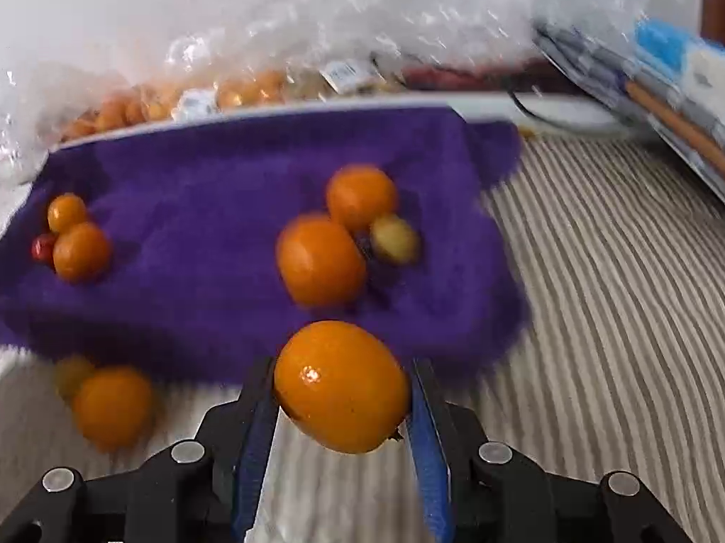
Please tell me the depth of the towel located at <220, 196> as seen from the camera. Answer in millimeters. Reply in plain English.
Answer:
From the viewpoint of this photo, the towel located at <220, 196> is 305 mm away.
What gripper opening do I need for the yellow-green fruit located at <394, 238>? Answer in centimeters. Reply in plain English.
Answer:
The yellow-green fruit located at <394, 238> is roughly 2.5 cm across.
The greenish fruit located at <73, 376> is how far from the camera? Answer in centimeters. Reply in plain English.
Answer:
Looking through the camera, the greenish fruit located at <73, 376> is about 17.8 cm away.
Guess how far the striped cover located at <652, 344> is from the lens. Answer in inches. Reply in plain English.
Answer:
The striped cover located at <652, 344> lies at roughly 6.7 in from the camera.
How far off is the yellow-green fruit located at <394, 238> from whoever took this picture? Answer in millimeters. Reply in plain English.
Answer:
Relative to the camera, the yellow-green fruit located at <394, 238> sits at a depth of 216 mm.
